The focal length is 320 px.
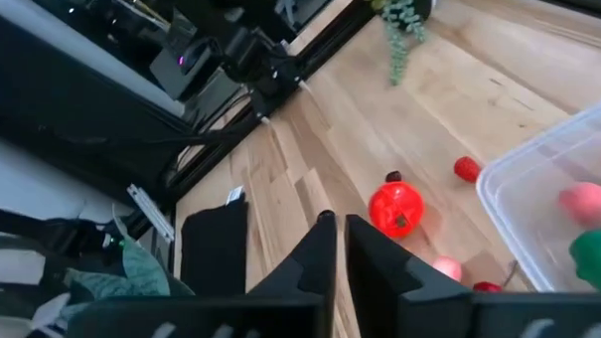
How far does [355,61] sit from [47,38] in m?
3.40

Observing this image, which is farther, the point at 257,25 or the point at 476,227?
the point at 257,25

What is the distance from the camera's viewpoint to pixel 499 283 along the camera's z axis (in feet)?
0.90

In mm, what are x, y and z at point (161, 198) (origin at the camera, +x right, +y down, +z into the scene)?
(-321, 68, 756)

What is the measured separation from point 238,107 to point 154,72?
741 millimetres

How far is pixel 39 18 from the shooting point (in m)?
2.90

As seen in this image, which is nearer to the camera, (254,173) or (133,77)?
(254,173)

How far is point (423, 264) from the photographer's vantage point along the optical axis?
0.220 feet

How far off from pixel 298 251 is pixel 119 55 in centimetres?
390.1

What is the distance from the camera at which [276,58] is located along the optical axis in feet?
2.25

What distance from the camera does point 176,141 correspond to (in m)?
0.68

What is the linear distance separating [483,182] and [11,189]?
2.91m

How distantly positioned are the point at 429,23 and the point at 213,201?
51.2cm

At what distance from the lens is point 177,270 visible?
0.63 m

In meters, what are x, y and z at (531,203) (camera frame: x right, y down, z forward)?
(0.214, 0.032, 0.287)

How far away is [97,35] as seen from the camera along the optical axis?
3.23m

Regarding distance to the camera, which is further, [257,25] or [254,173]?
[257,25]

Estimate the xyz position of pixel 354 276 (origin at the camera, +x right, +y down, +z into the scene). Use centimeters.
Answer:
(1.5, 3.0, 8.8)

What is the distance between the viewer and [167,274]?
0.31 m

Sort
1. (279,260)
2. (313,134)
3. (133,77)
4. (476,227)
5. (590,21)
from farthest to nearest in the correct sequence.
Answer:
(133,77)
(313,134)
(279,260)
(590,21)
(476,227)

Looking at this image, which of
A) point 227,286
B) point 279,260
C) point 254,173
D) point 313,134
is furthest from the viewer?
point 254,173

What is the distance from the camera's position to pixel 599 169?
265 millimetres

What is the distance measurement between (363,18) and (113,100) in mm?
3092
